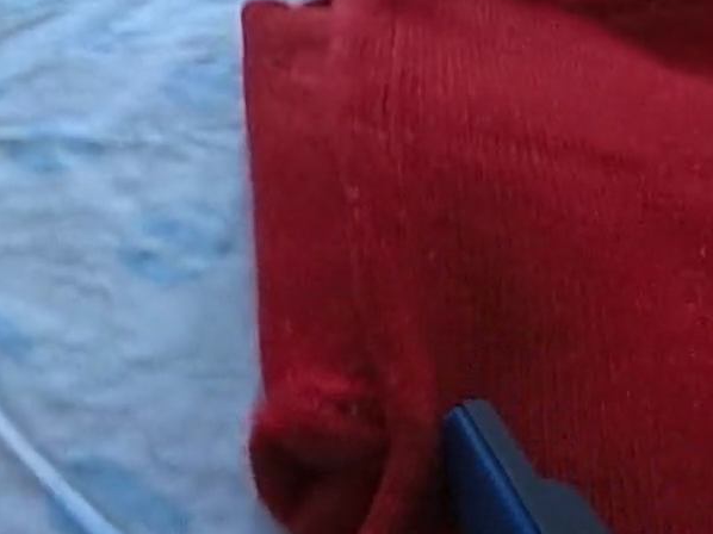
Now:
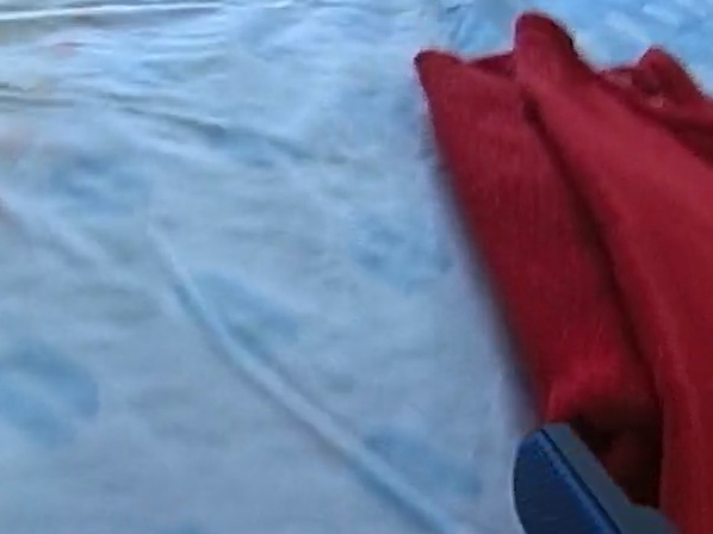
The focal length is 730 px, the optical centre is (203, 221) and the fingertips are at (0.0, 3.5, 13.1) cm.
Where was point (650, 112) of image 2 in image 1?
[557, 2]
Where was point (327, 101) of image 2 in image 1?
[153, 83]
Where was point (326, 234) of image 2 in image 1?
[95, 236]
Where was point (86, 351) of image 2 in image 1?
out of view
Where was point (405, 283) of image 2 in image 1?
[171, 279]
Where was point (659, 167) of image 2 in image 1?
[529, 74]
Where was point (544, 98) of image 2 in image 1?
[353, 23]
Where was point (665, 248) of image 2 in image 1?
[480, 187]
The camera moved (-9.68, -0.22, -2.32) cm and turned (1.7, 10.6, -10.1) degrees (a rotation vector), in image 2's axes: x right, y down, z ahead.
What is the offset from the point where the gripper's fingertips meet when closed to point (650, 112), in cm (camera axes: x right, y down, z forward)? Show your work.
Same point in image 1: (557, 2)
Lens distortion: too large to triangulate
Estimated depth ≈ 25.5 cm
Right of the camera ≈ 18.2 cm
Down from the camera ≈ -4.4 cm
Offset = (right, down, depth) − fingertips = (18.2, -4.4, 25.5) − (0.0, 3.5, 13.1) = (18.2, -7.9, 12.4) cm
Would the fingertips close on that exact spot? no
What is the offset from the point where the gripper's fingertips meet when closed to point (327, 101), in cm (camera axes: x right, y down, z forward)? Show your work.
Same point in image 1: (153, 83)
Lens distortion: small
With the camera's turn undone = (153, 83) rotated by (-1.7, -10.6, 10.1) degrees = (39, 83)
Disparity in x = 39 − 327 = -288 px
Pixels from centre = 39 − 203 = -164 px
Depth = (focal length × move right − pixels from centre × move ahead) / disparity = (730 × (-9.68) − (-164) × (-2.32)) / (-288) = (-7066.4 − 380.48) / (-288) = -7446.88 / (-288) = 25.9 cm
Right of the camera = (x − centre x) × depth / focal length = (327 − 203) × 25.9 / 730 = 4.4 cm
Down from the camera = (y − centre y) × depth / focal length = (101 − 221) × 25.9 / 730 = -4.3 cm
Offset = (right, down, depth) − fingertips = (4.4, -4.3, 25.9) − (0.0, 3.5, 13.1) = (4.4, -7.8, 12.8) cm
Would the fingertips close on that exact spot? no
